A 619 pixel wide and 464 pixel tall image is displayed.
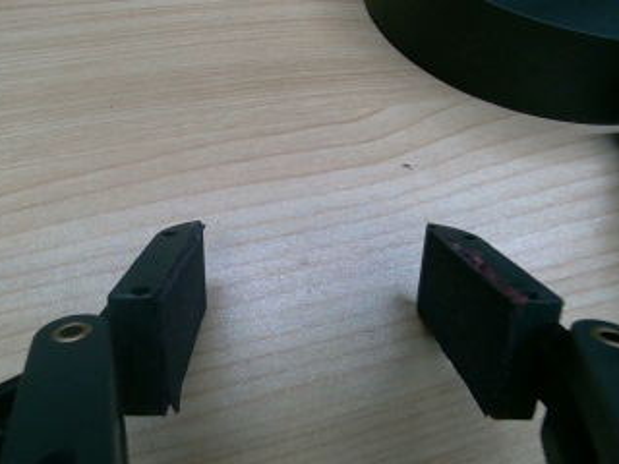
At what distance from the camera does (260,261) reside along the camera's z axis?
0.369ft

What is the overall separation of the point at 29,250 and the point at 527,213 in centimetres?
14.1

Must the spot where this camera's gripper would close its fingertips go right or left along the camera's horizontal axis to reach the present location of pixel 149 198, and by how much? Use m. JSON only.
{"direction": "left", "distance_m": 0.047}

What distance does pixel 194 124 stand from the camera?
0.136 metres

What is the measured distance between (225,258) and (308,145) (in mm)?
47

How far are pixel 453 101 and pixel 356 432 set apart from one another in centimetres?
11.2

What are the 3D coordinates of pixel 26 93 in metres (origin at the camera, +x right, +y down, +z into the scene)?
(-0.099, -0.048, 0.138)

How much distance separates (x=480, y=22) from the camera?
13.2 cm

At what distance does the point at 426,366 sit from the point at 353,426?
0.023m

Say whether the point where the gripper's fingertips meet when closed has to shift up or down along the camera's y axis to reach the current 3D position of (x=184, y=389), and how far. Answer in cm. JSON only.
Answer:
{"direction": "down", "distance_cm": 2.9}

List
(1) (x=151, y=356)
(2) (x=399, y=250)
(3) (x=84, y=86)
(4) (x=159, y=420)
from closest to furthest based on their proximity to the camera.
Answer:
(1) (x=151, y=356) < (4) (x=159, y=420) < (2) (x=399, y=250) < (3) (x=84, y=86)

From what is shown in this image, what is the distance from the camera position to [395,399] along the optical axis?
0.320ft

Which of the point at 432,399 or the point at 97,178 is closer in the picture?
the point at 432,399

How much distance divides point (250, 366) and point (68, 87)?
0.382ft

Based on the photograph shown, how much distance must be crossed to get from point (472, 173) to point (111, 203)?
0.109 metres

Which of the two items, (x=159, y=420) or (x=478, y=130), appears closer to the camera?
(x=159, y=420)

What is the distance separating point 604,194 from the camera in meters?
0.133

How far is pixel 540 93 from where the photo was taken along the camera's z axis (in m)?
0.141

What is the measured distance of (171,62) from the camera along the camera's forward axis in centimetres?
15.0

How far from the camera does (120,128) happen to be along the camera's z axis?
0.435 ft

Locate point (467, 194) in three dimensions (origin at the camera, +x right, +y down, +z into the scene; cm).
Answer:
(4.6, -1.1, 12.9)

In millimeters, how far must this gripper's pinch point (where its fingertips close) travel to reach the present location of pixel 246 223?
21

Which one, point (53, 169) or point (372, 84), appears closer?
point (53, 169)

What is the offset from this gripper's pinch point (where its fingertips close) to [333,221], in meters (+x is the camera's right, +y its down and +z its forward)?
(0.007, -0.011, 0.007)

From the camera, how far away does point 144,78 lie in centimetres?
14.5

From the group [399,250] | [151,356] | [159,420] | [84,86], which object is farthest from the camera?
[84,86]

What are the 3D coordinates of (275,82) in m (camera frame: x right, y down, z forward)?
(-0.012, -0.053, 0.149)
